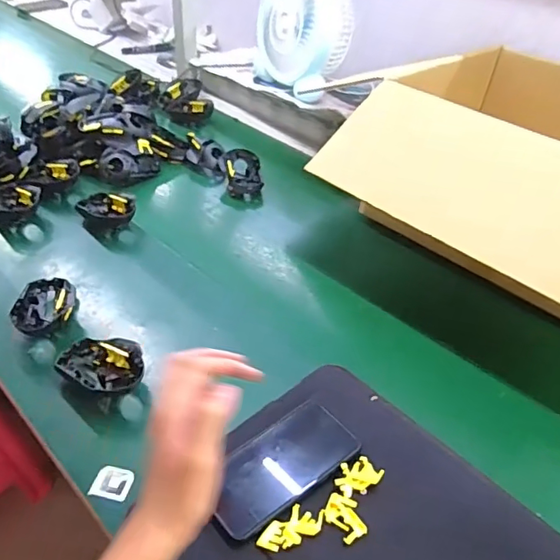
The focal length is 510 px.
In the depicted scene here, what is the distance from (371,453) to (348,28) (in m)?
0.909

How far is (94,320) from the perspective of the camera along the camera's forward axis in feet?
2.220

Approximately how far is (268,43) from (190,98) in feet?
0.725

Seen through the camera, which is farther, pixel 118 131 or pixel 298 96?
pixel 298 96

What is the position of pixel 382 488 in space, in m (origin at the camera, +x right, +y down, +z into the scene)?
(0.102, 0.207, 0.492)

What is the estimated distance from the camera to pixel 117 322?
2.222 feet

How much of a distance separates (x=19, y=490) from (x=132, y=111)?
890 millimetres

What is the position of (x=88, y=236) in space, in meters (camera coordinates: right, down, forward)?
(-0.307, -0.066, 0.825)

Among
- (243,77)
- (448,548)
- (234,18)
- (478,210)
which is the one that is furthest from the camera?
(234,18)

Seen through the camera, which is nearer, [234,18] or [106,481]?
[106,481]

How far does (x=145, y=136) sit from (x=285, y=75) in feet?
1.125

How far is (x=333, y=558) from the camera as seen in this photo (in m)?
0.438

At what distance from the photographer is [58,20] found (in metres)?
1.745

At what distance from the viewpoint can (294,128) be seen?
1.151 metres

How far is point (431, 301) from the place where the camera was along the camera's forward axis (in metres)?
1.020

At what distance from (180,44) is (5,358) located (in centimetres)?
94.0

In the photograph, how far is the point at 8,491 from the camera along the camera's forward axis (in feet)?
3.734

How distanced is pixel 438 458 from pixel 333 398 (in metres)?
0.124

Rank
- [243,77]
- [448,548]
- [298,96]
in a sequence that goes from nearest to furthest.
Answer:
[448,548] < [298,96] < [243,77]

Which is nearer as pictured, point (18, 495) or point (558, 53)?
point (558, 53)

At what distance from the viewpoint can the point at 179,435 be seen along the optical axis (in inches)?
13.81

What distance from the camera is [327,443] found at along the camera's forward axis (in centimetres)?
52.3

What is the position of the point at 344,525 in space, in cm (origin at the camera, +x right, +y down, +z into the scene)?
(6.0, 22.9, 45.6)
